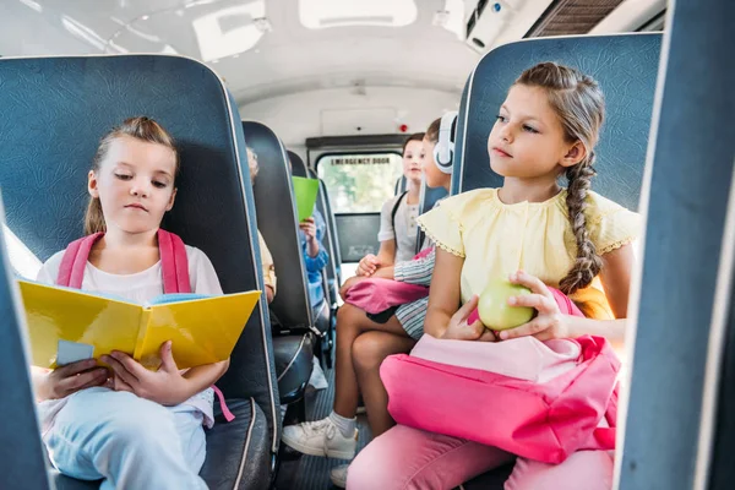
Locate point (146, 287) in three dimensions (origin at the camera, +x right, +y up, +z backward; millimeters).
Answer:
(-568, -109, -1217)

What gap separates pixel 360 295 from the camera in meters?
1.56

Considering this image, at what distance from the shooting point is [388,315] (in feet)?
5.10

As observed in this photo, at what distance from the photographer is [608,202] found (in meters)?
1.13

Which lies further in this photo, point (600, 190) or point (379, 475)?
point (600, 190)

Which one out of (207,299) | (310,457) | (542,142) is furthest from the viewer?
(310,457)

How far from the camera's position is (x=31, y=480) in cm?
43

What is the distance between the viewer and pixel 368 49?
4.93 m

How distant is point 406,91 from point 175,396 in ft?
19.3

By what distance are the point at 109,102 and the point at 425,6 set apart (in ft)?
10.6

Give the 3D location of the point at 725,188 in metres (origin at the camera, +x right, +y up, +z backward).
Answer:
(0.28, 0.04, -0.37)

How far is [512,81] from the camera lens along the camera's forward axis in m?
1.35

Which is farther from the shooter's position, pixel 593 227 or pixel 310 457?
pixel 310 457

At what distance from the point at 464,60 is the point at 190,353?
4.76 m

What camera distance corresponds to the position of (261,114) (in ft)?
21.1

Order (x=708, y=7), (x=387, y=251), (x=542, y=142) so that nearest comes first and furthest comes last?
(x=708, y=7) < (x=542, y=142) < (x=387, y=251)

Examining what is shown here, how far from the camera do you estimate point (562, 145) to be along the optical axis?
3.63 feet

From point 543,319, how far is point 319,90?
5.92 m

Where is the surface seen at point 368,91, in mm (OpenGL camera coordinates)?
(8, 2035, -6266)

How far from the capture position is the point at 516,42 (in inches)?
53.3

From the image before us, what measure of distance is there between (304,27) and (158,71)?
3.28 metres

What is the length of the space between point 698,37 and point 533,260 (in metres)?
0.78

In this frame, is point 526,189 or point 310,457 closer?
point 526,189
